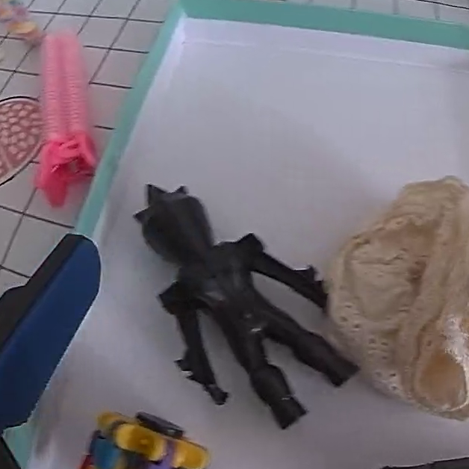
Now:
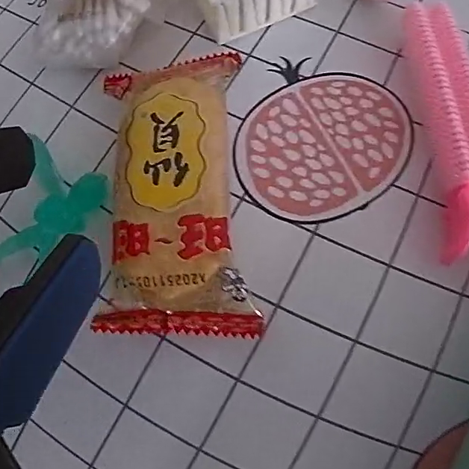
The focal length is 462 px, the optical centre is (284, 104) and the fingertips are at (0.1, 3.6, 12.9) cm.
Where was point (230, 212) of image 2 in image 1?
out of view
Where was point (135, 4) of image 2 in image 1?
out of view
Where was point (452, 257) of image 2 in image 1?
[56, 199]
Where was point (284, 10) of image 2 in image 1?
out of view
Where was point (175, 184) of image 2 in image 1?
out of view
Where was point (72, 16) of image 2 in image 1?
out of view
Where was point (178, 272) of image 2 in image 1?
out of view
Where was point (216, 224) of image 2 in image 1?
out of view
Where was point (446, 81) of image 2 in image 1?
[52, 83]
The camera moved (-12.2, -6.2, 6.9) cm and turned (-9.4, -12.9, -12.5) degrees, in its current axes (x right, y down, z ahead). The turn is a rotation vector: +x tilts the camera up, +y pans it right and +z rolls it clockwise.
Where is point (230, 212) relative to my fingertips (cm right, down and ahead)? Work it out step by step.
In image 1: out of view, so can't triangulate
Depth by eye ~ 14.3 cm
Right of the camera = (x - centre x) * depth / focal length = (230 - 284) * 14.3 / 462 = -1.7 cm
Down from the camera = (y - centre y) * depth / focal length = (212 - 104) * 14.3 / 462 = 3.3 cm
Offset = (right, down, depth) - fingertips = (-1.7, 3.3, 14.3) - (0.1, 3.6, 12.9) = (-1.8, -0.3, 1.4) cm
If I closed now, would that point be between the fingertips? maybe
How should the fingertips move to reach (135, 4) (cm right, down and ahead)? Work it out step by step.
In image 1: out of view, so can't triangulate
Depth by eye ~ 17.1 cm
Right of the camera ~ -5.8 cm
Down from the camera ~ -3.9 cm
Offset = (right, down, depth) - fingertips = (-5.8, -3.9, 17.1) - (0.1, 3.6, 12.9) = (-5.9, -7.5, 4.2) cm
If I closed now, would that point be between the fingertips? no
